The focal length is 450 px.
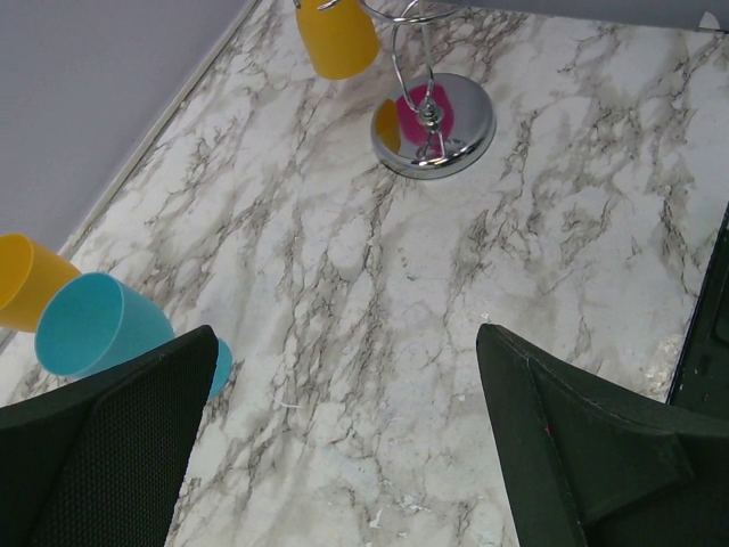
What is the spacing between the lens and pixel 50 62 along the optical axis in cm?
54.7

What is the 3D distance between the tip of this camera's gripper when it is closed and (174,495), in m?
0.067

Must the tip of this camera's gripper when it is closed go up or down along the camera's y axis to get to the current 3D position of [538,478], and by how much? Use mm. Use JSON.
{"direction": "down", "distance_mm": 26}

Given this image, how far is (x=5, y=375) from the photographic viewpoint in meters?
0.558

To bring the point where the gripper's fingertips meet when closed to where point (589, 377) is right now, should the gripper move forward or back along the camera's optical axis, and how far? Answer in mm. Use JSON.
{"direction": "back", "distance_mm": 52}

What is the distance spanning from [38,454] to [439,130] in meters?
0.504

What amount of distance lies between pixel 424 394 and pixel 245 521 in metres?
0.204

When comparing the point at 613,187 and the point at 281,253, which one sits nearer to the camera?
the point at 613,187

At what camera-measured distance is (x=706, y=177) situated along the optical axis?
1.413 feet

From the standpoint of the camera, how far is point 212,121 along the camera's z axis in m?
0.649

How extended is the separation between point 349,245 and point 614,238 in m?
0.271

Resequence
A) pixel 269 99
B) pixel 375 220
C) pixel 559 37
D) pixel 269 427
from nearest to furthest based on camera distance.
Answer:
pixel 269 427, pixel 375 220, pixel 559 37, pixel 269 99

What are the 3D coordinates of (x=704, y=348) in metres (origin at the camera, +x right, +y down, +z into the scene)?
(0.284, 0.058, 0.373)

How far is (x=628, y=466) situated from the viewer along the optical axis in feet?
0.217

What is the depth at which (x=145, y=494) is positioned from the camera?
0.100 metres

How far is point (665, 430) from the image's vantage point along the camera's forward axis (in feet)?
0.202

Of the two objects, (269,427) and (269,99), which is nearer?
(269,427)

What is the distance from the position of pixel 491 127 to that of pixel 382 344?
275mm

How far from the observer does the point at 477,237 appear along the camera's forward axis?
1.535 feet

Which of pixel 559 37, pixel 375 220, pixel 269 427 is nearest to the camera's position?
pixel 269 427

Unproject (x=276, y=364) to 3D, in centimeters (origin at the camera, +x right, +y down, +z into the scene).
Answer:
(-9.7, 8.9, 46.8)

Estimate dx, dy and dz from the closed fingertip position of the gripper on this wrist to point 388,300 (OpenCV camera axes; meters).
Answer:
(0.028, 0.003, 0.316)

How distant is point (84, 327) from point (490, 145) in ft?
1.470

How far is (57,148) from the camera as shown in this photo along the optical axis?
1.923ft

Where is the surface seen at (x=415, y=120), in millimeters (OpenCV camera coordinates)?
(55, -188, 526)

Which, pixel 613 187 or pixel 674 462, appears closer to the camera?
pixel 674 462

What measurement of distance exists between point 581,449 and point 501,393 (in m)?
0.045
